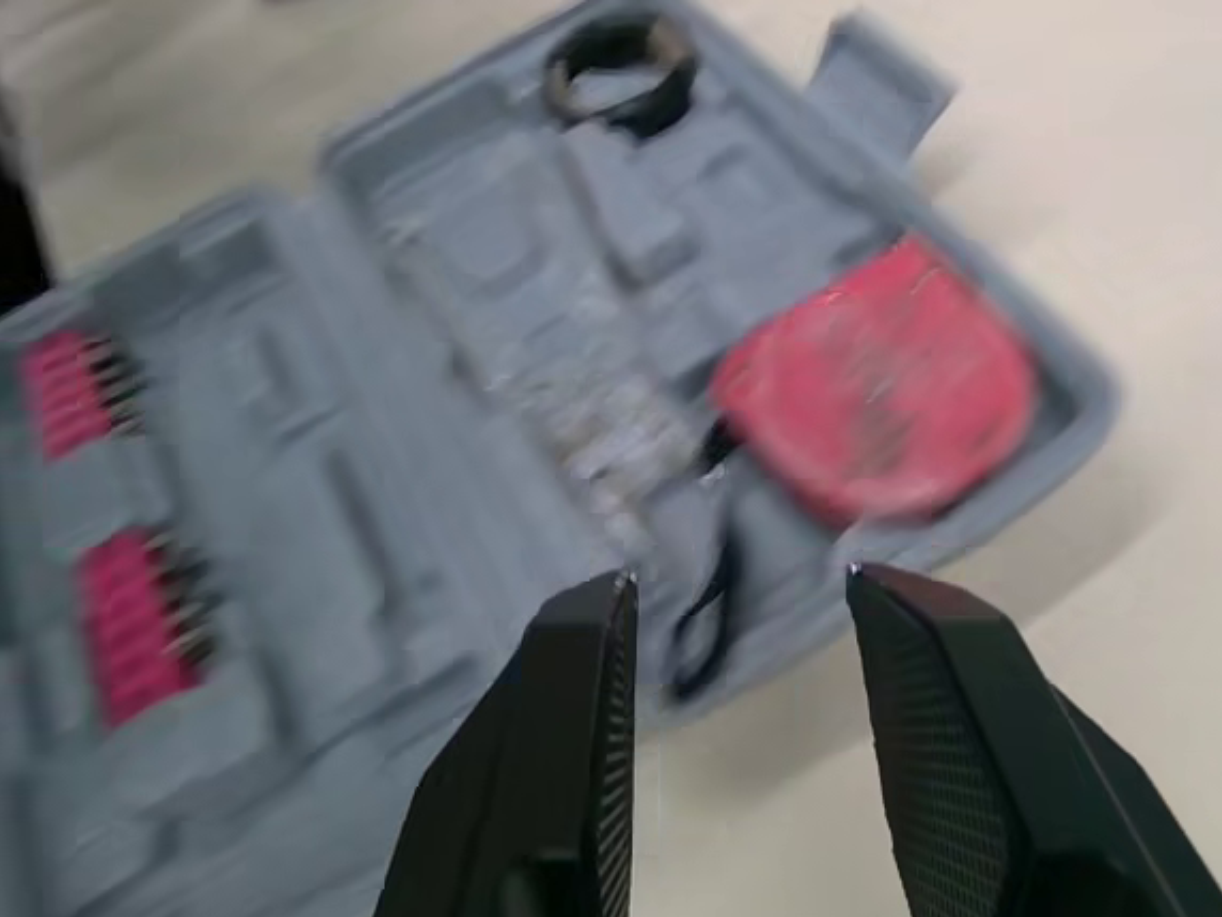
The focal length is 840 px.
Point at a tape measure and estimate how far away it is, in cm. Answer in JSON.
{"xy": [883, 394], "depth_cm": 17.4}
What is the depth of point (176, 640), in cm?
18.6
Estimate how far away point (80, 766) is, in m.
0.182
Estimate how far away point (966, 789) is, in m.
0.066
